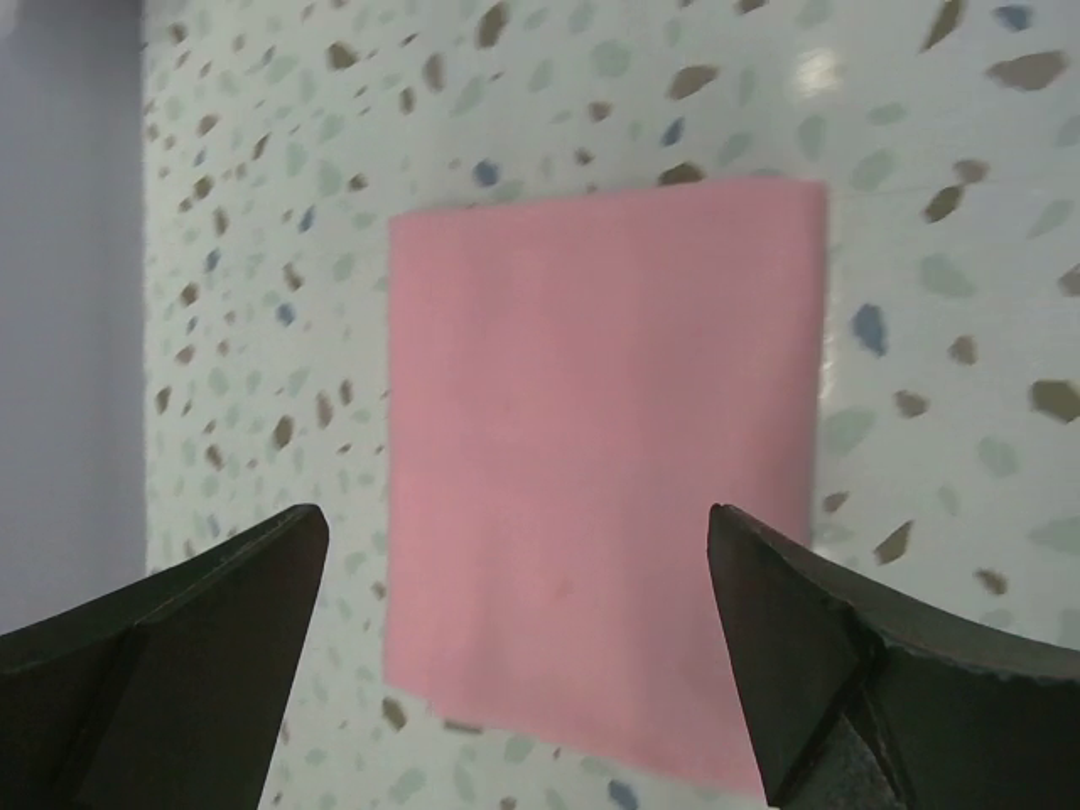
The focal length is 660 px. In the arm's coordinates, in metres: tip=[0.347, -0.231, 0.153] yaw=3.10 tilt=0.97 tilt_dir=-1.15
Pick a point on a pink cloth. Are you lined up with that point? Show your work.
Pink cloth: pixel (604, 355)
Going straight down, the gripper lands at: (713, 468)
Error right in the image ≈ -0.048 m
Error up in the image ≈ 0.047 m
Image right, in the arm's axes = (cos(yaw), sin(yaw)) = (cos(3.10), sin(3.10)) = (-0.999, 0.042)
Image up, in the arm's axes = (-sin(yaw), cos(yaw)) = (-0.042, -0.999)
Move = error right × image right + error up × image up = -0.048 × (-0.999, 0.042) + 0.047 × (-0.042, -0.999) = (0.046, -0.049) m
Target = tip + move = (0.347, -0.231) + (0.046, -0.049) = (0.393, -0.280) m
Length of the move = √(0.046² + (-0.049)²) = 0.067 m
Lined up (within 0.02 m)? 0.067 ≥ 0.02, so no
